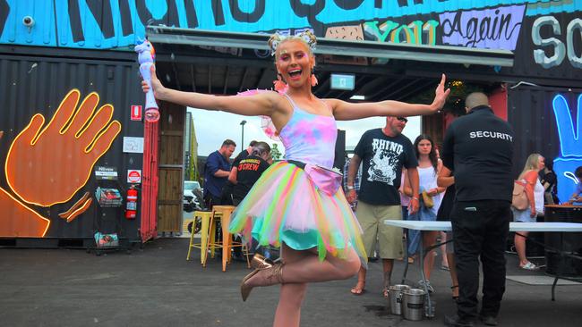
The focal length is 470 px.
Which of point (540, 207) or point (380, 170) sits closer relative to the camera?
point (380, 170)

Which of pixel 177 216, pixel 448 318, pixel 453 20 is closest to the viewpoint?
pixel 448 318

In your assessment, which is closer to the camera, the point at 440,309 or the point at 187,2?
the point at 440,309

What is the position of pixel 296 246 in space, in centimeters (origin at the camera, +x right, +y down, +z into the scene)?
(3, 41, 234)

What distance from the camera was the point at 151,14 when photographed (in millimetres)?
8188

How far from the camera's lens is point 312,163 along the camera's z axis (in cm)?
250

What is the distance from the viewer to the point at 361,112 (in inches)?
114

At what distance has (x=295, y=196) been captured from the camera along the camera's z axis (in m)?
2.39

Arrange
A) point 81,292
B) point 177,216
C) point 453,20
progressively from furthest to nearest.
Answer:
point 177,216 > point 453,20 > point 81,292

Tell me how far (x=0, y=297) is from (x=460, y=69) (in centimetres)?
810

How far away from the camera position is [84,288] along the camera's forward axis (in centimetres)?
499

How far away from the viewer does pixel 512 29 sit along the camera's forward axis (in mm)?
9086

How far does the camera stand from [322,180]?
249cm

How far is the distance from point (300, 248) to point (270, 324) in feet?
5.48

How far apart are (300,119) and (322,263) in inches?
30.5

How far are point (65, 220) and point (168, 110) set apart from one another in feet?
12.1

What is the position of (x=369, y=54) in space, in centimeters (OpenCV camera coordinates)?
(132, -185, 795)

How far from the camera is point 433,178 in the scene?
217 inches

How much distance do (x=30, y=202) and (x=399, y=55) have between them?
21.9 ft

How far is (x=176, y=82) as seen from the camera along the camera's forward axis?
10531 millimetres

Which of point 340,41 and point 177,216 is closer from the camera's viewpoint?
point 340,41

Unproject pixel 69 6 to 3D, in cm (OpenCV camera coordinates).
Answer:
(-378, -268, 805)

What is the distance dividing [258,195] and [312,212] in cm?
33
